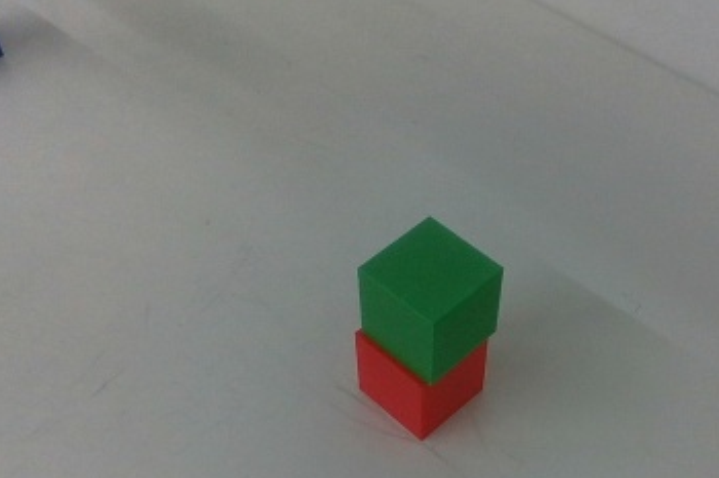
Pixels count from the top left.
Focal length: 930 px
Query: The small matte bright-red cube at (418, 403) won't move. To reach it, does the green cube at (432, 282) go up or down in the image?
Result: Down
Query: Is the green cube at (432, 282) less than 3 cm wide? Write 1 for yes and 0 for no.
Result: 0
